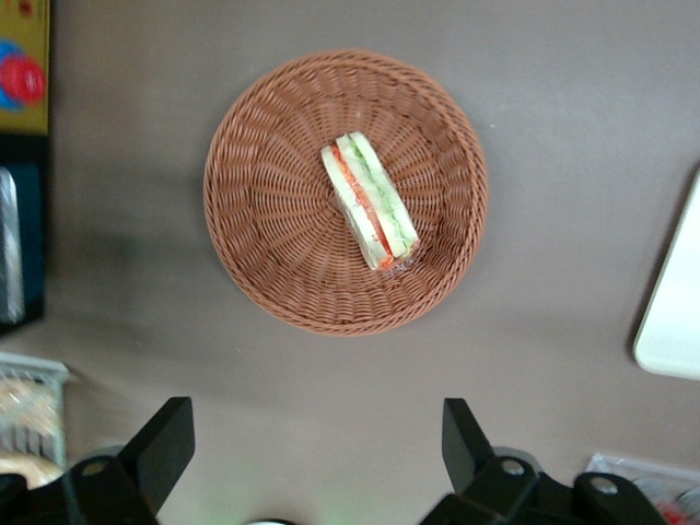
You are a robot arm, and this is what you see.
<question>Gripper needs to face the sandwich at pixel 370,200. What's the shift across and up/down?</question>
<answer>Right by 3.0 cm / up by 7.5 cm.</answer>
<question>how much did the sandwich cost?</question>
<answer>I can't tell its price from the photo.</answer>
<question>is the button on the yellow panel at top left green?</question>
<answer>No, the round button on the yellow panel is red.</answer>
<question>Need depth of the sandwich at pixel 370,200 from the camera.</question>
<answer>39.6 cm.</answer>
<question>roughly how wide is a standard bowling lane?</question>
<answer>About 1.05 m</answer>
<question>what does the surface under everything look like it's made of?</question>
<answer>It looks like smooth metal, probably brushed steel.</answer>
